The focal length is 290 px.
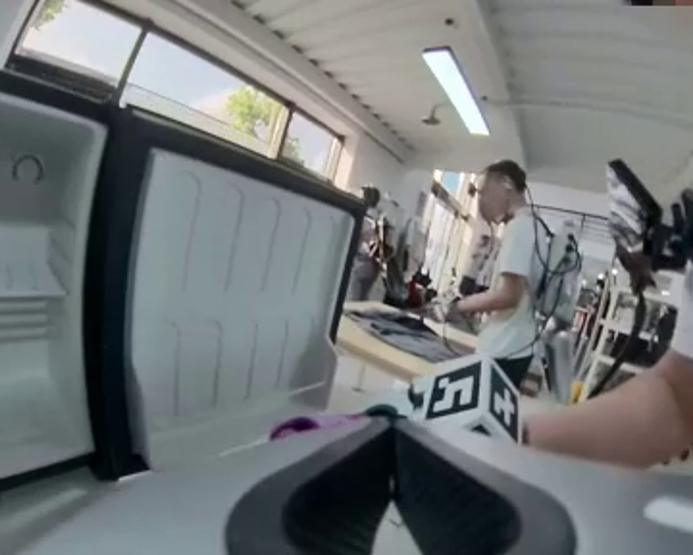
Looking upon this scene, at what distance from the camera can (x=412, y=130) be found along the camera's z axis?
3517mm

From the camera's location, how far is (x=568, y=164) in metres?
2.812

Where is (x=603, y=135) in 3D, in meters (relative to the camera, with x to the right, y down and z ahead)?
(2.421, -1.406, 1.994)

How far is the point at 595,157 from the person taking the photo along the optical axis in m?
2.393

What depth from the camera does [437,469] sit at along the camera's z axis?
7.5cm

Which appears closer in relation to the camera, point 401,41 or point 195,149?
point 195,149

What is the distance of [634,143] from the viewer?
1.842 meters

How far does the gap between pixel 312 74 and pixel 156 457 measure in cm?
321.6

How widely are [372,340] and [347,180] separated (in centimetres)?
270.9

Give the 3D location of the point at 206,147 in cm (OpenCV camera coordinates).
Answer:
(-15.0, -13.7, 28.5)

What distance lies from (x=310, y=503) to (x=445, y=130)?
3.881m

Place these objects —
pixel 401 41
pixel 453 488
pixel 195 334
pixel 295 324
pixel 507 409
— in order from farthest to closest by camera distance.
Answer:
pixel 401 41 → pixel 295 324 → pixel 195 334 → pixel 507 409 → pixel 453 488

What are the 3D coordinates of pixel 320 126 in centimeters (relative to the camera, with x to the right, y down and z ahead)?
(-34.9, -185.1, 336.0)

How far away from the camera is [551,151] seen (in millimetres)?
2709

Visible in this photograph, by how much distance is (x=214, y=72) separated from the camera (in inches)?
89.44

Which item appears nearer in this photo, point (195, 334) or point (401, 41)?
point (195, 334)

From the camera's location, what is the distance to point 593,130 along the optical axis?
1.984 meters

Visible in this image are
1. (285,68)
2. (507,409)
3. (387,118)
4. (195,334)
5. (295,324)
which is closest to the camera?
(507,409)

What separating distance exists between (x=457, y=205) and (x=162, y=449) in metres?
4.245

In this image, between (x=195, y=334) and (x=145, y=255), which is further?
(x=195, y=334)

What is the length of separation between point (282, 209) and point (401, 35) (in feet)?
7.609

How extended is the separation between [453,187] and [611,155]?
6.942 ft

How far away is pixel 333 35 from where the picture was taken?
2042 millimetres
